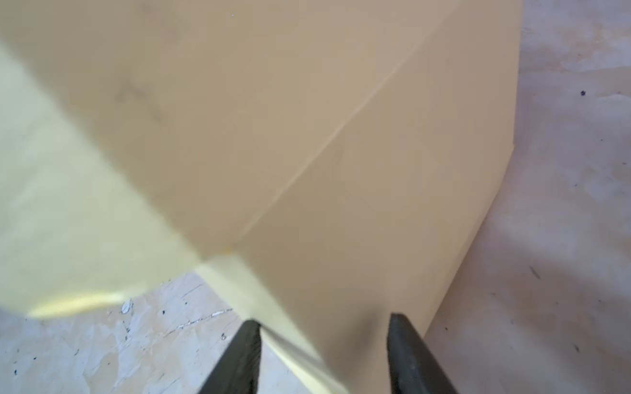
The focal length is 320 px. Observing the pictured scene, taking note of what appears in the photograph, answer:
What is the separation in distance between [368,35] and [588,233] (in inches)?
7.13

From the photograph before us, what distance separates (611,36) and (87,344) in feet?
1.480

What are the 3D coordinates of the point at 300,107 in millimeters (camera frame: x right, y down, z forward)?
(-3, -17, 62)

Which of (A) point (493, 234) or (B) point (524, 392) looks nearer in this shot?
(B) point (524, 392)

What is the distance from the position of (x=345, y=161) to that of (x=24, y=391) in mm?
335

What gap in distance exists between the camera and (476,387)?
0.167 meters

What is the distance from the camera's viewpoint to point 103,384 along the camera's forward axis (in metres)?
0.245

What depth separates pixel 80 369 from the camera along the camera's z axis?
258 millimetres

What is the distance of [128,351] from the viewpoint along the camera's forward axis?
0.249m

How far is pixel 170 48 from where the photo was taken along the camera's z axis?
1.75 inches

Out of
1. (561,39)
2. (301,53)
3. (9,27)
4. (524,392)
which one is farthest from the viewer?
(561,39)

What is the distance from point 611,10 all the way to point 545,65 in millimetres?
69

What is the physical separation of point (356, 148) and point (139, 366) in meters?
0.243

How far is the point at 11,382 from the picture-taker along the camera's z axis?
27.7 cm

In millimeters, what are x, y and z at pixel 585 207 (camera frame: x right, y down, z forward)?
(153, 5, 183)

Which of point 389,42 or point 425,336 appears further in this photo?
point 425,336

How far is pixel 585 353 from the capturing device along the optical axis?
158mm

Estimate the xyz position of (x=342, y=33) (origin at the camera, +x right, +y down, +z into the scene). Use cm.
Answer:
(0.6, -3.2, 6.4)

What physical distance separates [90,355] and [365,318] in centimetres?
25.4

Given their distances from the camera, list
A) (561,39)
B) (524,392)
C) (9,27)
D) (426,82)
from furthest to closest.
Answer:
(561,39)
(524,392)
(426,82)
(9,27)

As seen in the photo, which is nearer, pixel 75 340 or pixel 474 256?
pixel 474 256

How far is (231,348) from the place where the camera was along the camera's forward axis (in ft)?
0.277

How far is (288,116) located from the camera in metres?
0.060
